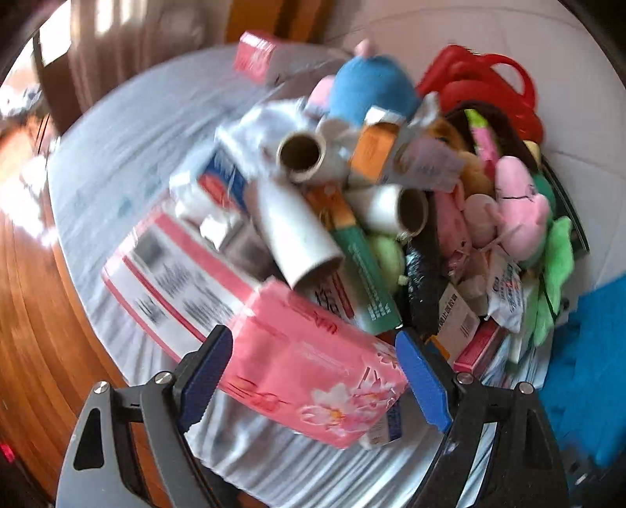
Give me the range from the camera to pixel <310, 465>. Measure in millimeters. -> 156 millimeters
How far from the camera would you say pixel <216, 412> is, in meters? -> 0.153 meters
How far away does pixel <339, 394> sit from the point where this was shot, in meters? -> 0.132 meters
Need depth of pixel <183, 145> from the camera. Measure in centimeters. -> 24.3 centimeters
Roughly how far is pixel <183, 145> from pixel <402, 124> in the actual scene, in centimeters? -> 25.0 centimeters
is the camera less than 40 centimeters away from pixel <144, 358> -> yes
